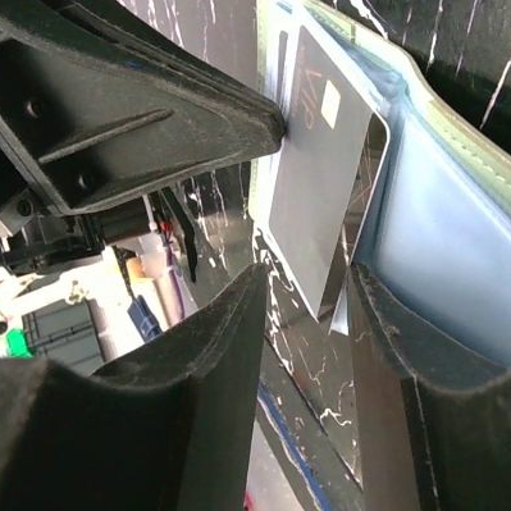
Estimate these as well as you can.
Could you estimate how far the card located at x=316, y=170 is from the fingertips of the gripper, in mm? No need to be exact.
32

